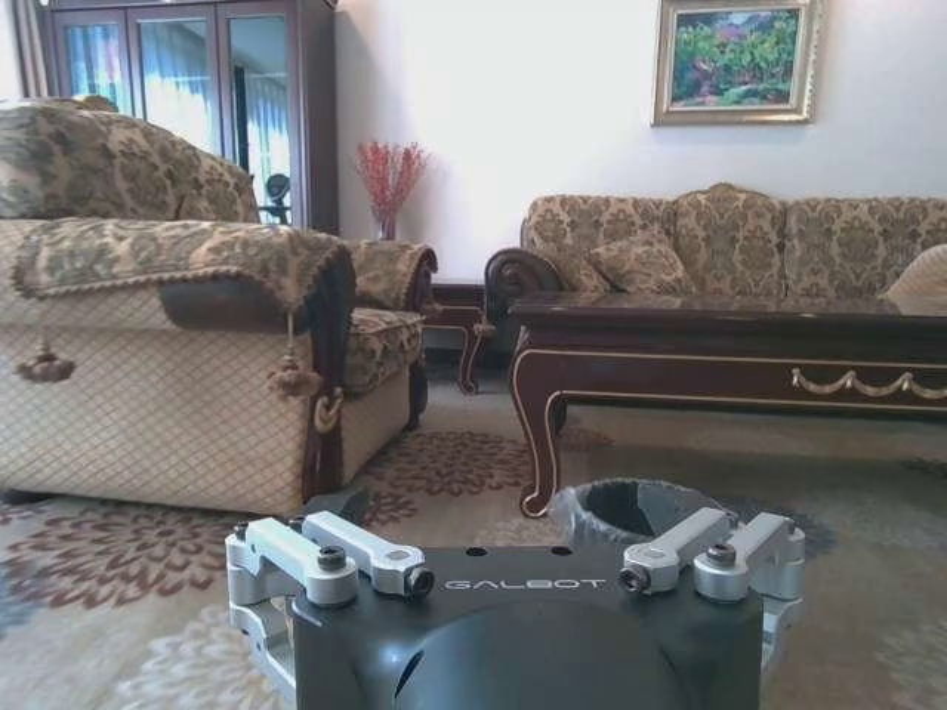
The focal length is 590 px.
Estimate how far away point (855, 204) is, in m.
2.808
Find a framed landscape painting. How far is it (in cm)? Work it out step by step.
Position in the image: (734, 58)
Edge pixels: (657, 62), (814, 62)
Size in pixels = 814 - 657 = 157 px
Real size ≈ 78.1 cm
Distance = focal length × real size / size in pixels = 590 × 78.1 / 157 = 293.5 cm
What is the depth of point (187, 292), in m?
1.076
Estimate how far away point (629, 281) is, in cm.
270.4
